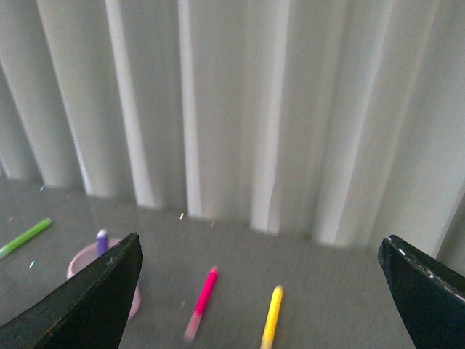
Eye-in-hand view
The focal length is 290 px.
Aligning with the pink pen at pixel (204, 297). Lateral correction? Vertical correction?

56 mm left / 347 mm down.

In the direction the gripper is pointing, how far off is the pink pen at pixel (204, 297)?

243 mm.

